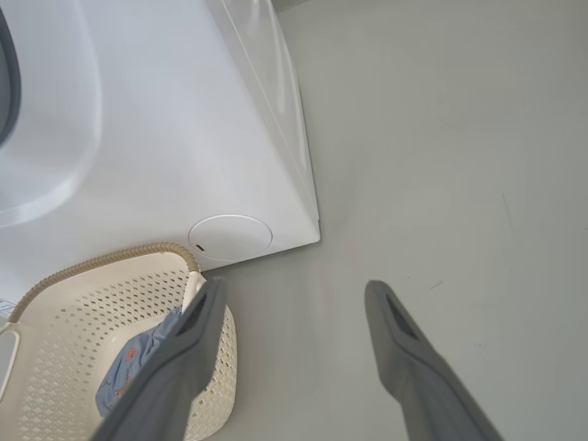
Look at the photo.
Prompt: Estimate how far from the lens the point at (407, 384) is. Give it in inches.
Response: 2.9 in or so.

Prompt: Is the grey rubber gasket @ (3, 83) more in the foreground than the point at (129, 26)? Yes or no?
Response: no

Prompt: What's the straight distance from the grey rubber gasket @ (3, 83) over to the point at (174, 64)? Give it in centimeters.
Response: Best guess: 14.3 cm.

